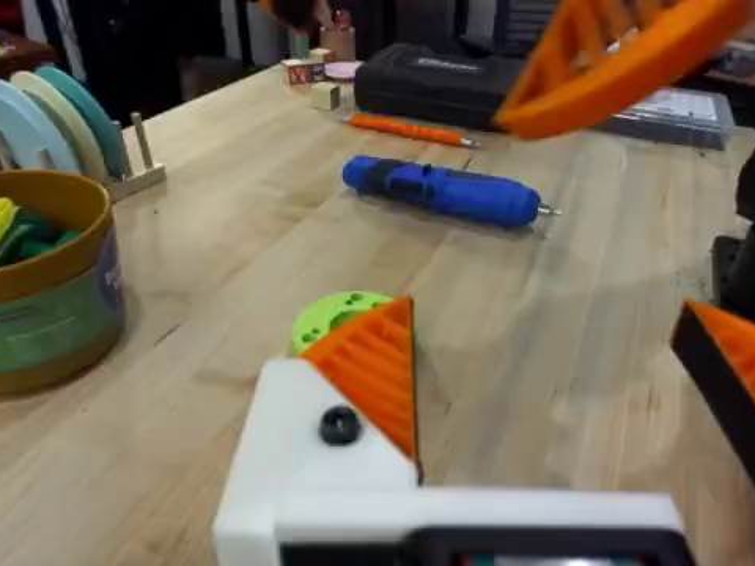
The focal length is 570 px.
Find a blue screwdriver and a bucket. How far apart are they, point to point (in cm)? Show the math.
Blue screwdriver: pixel (442, 187), depth ~ 56.2 cm
Bucket: pixel (18, 283), depth ~ 31.5 cm
Gap in the image plane ~ 26.5 cm
Depth gap = 56.2 - 31.5 = 24.7 cm
Straight-line distance = sqrt(gap in the image plane**2 + depth gap**2) = sqrt(26.5**2 + 24.7**2) = 36.2 cm
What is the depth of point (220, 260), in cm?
49.9
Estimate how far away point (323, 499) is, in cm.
10.6
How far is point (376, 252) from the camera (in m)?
0.525
